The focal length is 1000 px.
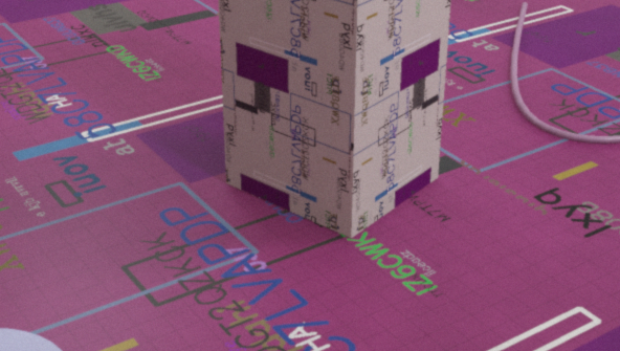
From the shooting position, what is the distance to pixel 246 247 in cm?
40.3

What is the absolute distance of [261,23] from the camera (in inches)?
15.50

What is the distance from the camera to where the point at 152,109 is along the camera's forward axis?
513 mm

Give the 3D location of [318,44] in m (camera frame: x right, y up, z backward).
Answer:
(0.003, 0.049, -0.378)

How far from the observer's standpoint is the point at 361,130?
388mm

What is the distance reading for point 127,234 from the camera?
412 mm

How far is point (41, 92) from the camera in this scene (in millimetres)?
530

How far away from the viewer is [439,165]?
463mm

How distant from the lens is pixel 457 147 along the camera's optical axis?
1.569 feet

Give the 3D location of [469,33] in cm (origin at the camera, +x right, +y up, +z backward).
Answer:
(9.7, 8.7, -60.7)

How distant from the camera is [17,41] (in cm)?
59.2
